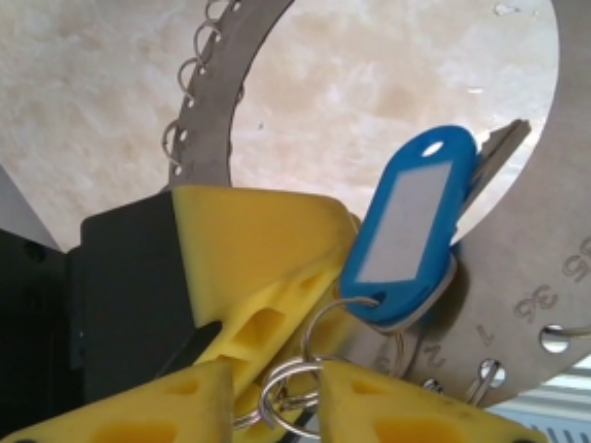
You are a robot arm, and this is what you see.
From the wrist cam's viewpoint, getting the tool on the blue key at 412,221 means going up.
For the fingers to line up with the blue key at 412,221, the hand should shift 2.5 cm right.
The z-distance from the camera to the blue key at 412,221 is 9.7 cm.
